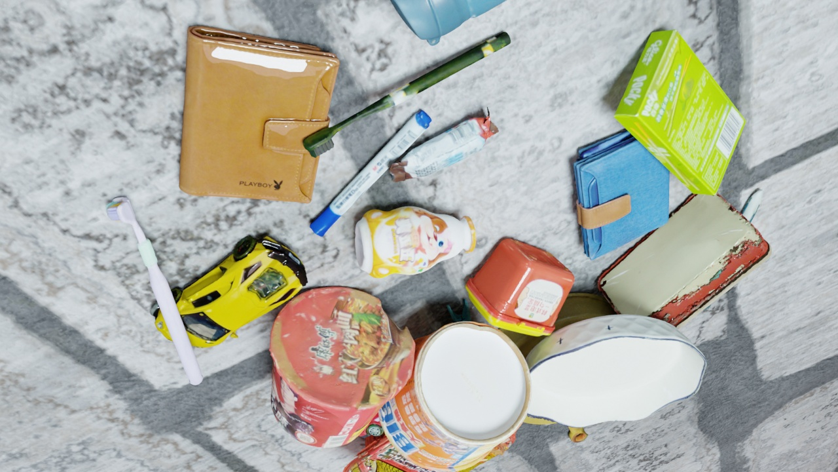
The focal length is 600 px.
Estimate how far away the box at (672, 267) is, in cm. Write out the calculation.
Opposite edges: (618, 313), (761, 190)
Actual size ~ 21.0 cm
Size in pixels = sqrt((761 - 618)**2 + (313 - 190)**2) = 189 px
Distance from the camera = focal length * actual size / size in pixels = 600 * 21.0 / 189 = 66.7 cm
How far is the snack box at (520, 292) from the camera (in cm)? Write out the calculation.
Opposite edges: (468, 279), (557, 317)
Actual size ~ 10.2 cm
Size in pixels = sqrt((557 - 468)**2 + (317 - 279)**2) = 97 px
Distance from the camera = focal length * actual size / size in pixels = 600 * 10.2 / 97 = 63.1 cm
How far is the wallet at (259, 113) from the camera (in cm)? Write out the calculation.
Opposite edges: (259, 35), (259, 199)
Actual size ~ 12.5 cm
Size in pixels = 199 - 35 = 164 px
Distance from the camera = focal length * actual size / size in pixels = 600 * 12.5 / 164 = 45.7 cm
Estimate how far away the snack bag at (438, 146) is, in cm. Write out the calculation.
Opposite edges: (392, 179), (495, 124)
Actual size ~ 10.1 cm
Size in pixels = sqrt((495 - 392)**2 + (179 - 124)**2) = 117 px
Distance from the camera = focal length * actual size / size in pixels = 600 * 10.1 / 117 = 51.8 cm
